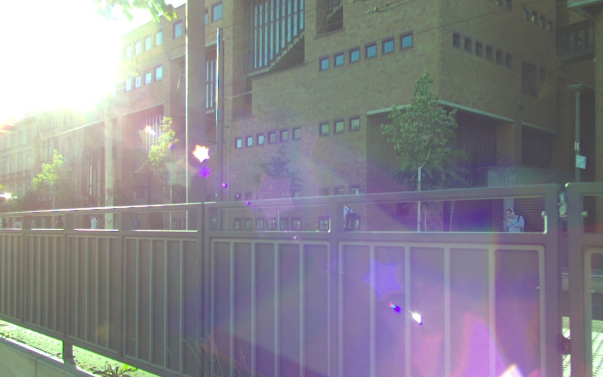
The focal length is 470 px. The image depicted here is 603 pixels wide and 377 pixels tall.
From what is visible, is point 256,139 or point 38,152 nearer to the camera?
point 256,139

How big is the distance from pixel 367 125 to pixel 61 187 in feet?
65.1

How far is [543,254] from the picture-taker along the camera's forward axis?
1298 centimetres

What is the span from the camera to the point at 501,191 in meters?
31.2

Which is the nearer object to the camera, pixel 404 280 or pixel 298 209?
pixel 404 280

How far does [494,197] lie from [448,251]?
21482 millimetres

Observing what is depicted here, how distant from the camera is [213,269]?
1518 centimetres

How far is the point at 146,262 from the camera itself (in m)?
18.1

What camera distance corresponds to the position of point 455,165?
25907 millimetres

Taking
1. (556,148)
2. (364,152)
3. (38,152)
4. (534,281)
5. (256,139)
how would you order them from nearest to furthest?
1. (534,281)
2. (364,152)
3. (256,139)
4. (556,148)
5. (38,152)

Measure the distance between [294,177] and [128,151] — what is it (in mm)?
26606

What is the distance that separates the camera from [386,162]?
32.3 meters

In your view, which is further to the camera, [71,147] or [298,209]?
[71,147]

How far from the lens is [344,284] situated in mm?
10913

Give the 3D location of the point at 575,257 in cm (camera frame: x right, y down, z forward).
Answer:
(709, 175, 1254)

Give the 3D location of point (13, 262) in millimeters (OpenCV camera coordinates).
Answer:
(-2257, 563, 3474)

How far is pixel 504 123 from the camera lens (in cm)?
3309

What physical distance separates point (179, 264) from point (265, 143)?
19.4 metres

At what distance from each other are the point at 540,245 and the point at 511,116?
22182 mm

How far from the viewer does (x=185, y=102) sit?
241 cm

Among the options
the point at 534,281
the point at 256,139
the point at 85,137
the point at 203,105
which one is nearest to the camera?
the point at 203,105

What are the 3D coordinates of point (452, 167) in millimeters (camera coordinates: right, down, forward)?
(8068, -1095, 25749)

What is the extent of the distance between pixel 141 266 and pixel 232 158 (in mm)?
22389
